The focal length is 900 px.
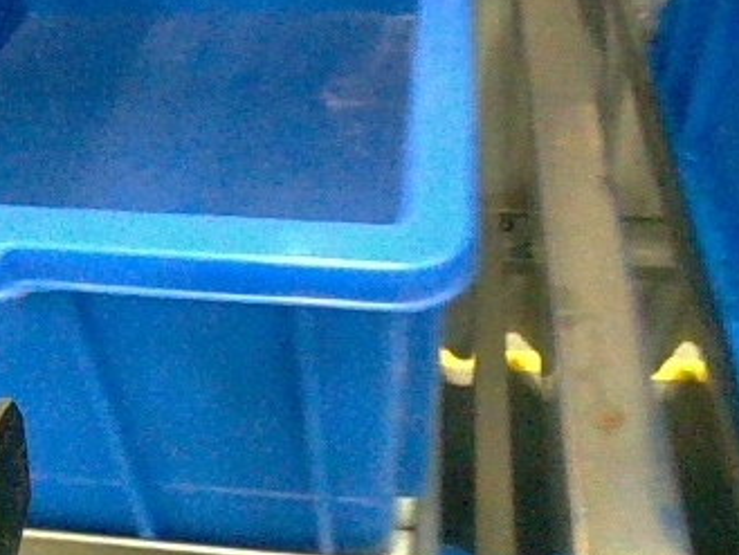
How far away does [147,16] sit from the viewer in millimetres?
694

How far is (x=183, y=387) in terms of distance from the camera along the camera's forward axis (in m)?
0.274

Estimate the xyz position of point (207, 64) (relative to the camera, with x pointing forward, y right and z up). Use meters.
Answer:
(0.638, -0.117, 0.155)

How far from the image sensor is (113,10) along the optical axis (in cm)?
69.3

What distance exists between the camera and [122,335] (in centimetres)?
25.5

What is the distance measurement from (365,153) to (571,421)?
0.267 metres

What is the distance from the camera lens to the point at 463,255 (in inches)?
8.96

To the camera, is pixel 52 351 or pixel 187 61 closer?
pixel 52 351

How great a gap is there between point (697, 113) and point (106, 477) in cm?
37.9

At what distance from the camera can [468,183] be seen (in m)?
0.248

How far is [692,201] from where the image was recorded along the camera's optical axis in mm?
485

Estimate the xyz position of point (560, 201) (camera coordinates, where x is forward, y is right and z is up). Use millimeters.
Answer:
(439, 92, 37)

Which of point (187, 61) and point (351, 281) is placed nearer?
point (351, 281)

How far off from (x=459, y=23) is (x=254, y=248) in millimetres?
147

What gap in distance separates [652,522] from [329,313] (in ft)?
0.491

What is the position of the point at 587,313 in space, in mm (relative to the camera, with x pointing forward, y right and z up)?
(380, 91, -15)

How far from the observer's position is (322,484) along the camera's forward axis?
30.4 centimetres

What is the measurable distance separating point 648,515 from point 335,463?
0.109m

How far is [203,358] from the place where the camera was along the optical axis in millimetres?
261

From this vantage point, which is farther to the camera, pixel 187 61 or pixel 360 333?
pixel 187 61

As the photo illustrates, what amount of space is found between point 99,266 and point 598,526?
19.3cm
